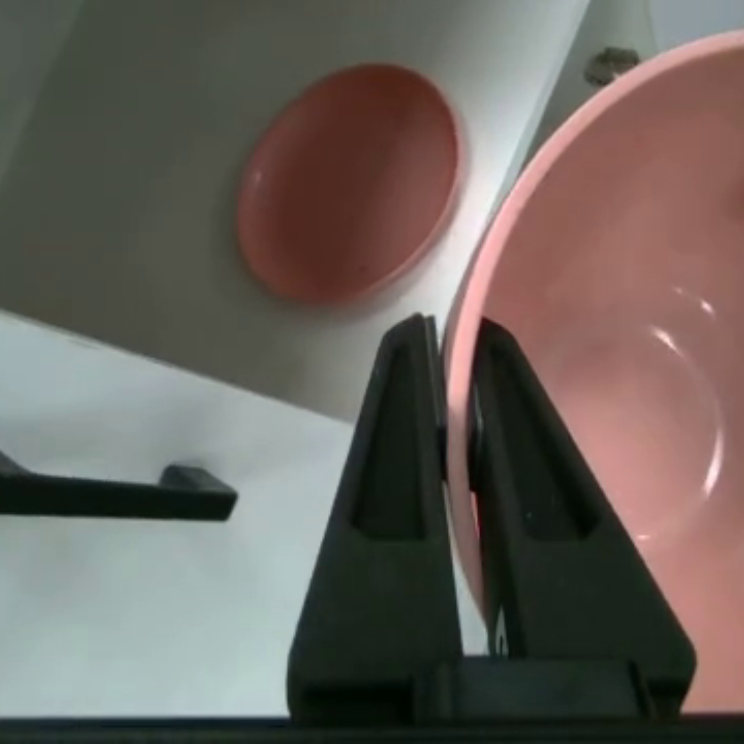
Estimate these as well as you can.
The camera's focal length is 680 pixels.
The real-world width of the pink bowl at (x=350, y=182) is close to 16.6 cm.
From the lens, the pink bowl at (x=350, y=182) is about 44.1 cm away.
